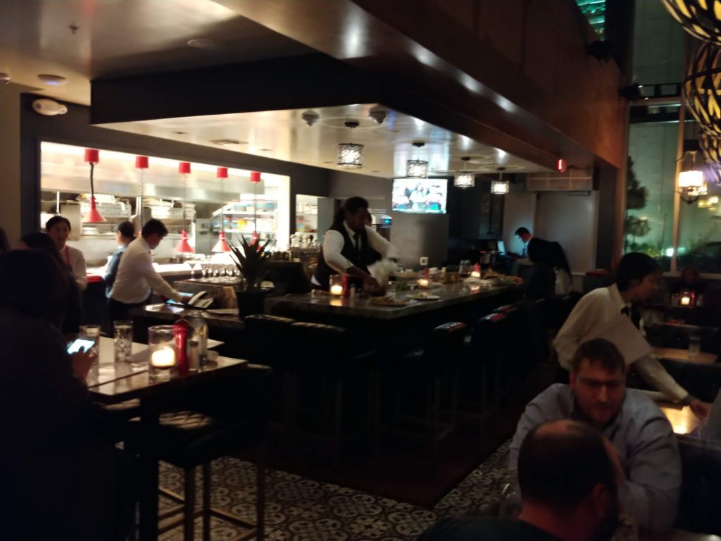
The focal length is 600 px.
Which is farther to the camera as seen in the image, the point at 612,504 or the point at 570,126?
the point at 570,126

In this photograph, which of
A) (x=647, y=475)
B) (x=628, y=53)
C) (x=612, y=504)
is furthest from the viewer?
(x=628, y=53)

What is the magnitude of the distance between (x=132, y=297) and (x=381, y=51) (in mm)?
3604

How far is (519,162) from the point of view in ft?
26.3

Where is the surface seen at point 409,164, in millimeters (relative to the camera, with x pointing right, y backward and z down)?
(527, -6461, -1140)

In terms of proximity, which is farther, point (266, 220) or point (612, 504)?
point (266, 220)

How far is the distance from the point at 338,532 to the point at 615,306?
2036 mm

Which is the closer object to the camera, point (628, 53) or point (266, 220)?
point (628, 53)

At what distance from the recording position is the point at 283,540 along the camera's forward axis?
333cm

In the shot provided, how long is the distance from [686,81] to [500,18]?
7.91 feet

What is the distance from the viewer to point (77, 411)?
2258mm

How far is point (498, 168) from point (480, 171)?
0.63m

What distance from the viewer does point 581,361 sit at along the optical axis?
2213 millimetres

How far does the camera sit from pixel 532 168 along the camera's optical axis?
28.6 ft

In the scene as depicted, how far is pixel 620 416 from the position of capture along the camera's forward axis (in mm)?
2158

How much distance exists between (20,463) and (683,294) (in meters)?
7.76

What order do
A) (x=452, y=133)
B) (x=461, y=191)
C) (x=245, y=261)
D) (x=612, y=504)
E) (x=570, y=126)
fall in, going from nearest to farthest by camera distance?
(x=612, y=504)
(x=245, y=261)
(x=452, y=133)
(x=570, y=126)
(x=461, y=191)

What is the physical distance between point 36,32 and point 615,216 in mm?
8878

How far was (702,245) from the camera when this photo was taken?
972 cm

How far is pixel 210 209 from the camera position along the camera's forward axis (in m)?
11.1

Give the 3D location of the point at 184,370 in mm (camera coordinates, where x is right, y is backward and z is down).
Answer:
(-812, -2775, 464)

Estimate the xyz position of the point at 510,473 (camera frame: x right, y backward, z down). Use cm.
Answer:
(54, -215, 73)

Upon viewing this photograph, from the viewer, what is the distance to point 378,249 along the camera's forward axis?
5.98 metres
